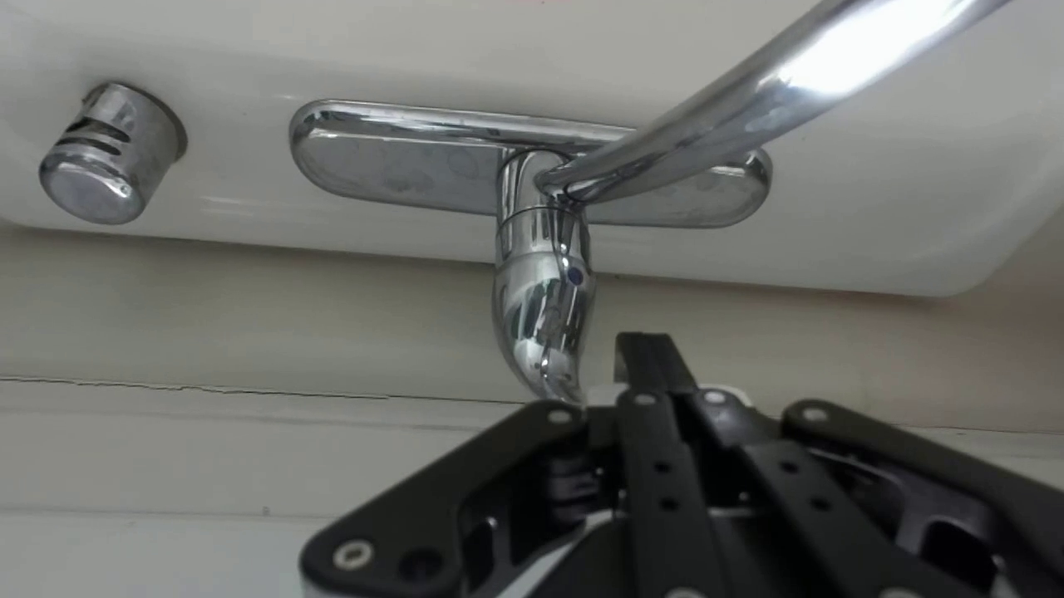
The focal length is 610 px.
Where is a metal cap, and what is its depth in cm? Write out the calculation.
Location: (112, 157)
Edges: (72, 214), (154, 96)
Apparent span = √((154 - 72)² + (214 - 96)²) = 144 px
Real span ≈ 6.9 cm
Distance = focal length · real span / apparent span = 610 · 6.9 / 144 = 29.2 cm
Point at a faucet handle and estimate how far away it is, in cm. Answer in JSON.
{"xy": [544, 328], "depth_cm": 24.0}
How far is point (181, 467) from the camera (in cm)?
33.2
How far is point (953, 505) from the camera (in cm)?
9.8
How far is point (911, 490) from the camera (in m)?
0.104
